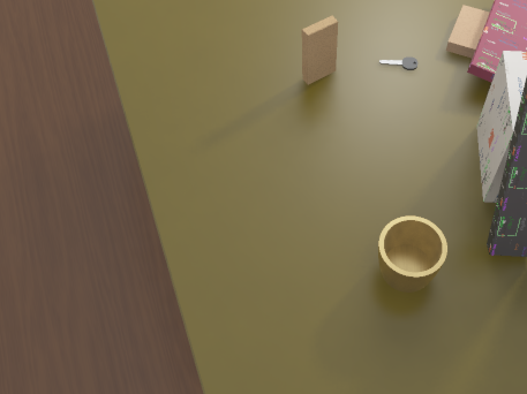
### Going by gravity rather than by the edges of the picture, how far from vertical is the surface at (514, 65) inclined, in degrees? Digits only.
90

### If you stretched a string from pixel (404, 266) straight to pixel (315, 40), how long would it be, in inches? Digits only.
11.0

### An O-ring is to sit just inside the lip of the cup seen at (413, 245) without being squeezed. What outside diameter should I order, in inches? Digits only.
2.3

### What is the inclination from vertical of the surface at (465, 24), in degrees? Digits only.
90

